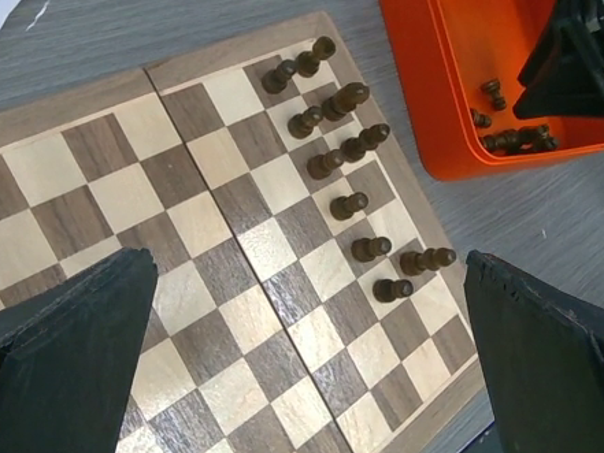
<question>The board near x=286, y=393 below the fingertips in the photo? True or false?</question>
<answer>true</answer>
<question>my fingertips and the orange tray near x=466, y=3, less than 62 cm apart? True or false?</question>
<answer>true</answer>
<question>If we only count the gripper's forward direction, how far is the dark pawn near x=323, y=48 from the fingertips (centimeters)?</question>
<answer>20.2 cm</answer>
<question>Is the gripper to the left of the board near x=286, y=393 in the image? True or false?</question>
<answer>false</answer>
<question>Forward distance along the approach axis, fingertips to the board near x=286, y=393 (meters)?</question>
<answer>0.026 m</answer>
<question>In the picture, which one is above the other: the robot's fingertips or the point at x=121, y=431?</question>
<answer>the robot's fingertips</answer>
